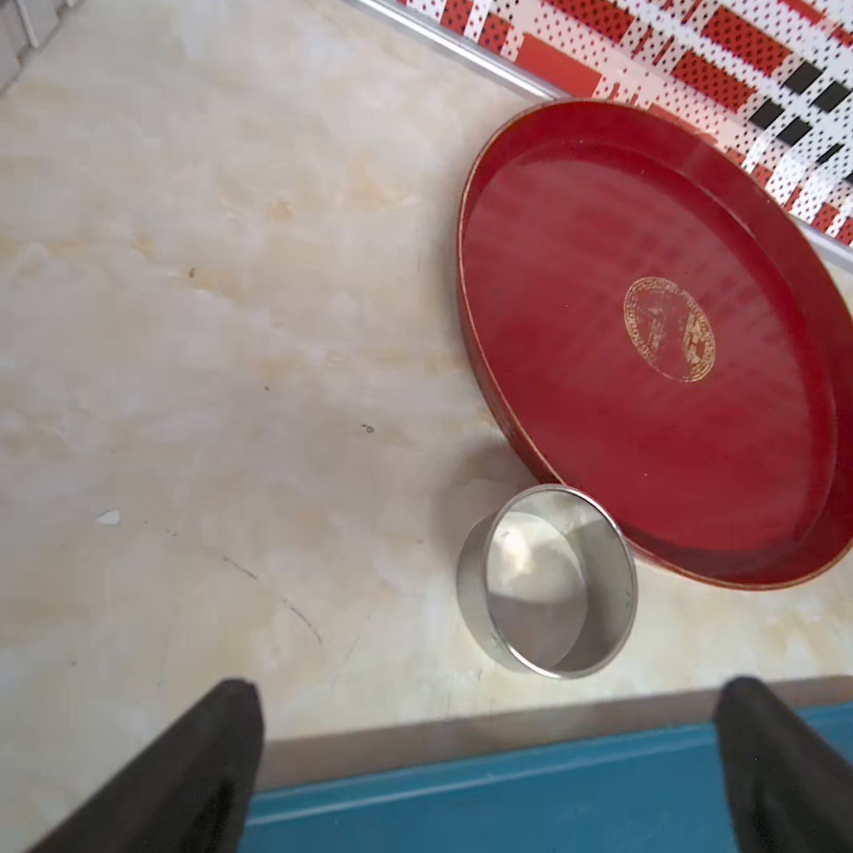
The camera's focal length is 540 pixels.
| the blue tray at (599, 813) up/down from approach axis (gripper frame) | 0.145 m down |
| the blue tray left or right of hand | Right |
| range to the blue tray | 0.215 m |
